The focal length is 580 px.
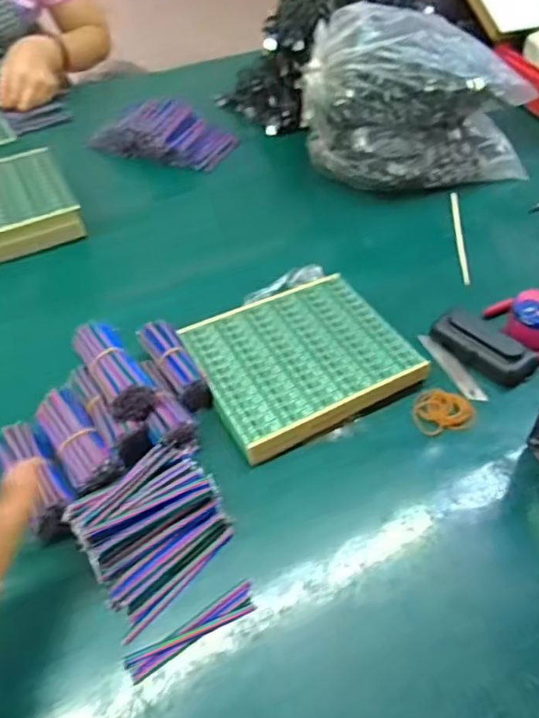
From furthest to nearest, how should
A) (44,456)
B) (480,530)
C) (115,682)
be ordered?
(44,456) → (480,530) → (115,682)

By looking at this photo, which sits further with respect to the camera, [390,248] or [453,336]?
[390,248]

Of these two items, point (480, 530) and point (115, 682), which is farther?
point (480, 530)

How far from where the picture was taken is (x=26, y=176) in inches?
30.58

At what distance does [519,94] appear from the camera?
2.374ft

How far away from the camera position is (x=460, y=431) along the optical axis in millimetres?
531

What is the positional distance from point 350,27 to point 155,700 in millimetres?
751

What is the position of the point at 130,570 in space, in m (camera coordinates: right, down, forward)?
(-0.103, 0.157, 0.440)

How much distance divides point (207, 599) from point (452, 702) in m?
0.183

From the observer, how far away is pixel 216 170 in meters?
0.882

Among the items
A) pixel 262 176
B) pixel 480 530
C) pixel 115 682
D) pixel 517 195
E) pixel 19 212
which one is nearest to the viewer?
pixel 115 682

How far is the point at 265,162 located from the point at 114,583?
26.84 inches

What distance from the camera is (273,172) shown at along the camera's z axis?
2.969 feet

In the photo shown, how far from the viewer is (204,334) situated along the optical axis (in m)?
0.597

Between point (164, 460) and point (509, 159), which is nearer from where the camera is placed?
point (164, 460)

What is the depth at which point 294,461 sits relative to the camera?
0.516 m

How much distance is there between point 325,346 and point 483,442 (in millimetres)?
174

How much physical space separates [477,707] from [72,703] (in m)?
0.269

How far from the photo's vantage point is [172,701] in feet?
1.272

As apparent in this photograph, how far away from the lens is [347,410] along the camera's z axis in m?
0.536

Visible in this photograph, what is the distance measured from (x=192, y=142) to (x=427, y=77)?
34.3 centimetres

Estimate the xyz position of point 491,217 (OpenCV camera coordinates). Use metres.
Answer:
(0.301, -0.192, 0.780)

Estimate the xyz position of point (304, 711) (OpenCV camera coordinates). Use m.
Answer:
(0.023, 0.228, 0.376)
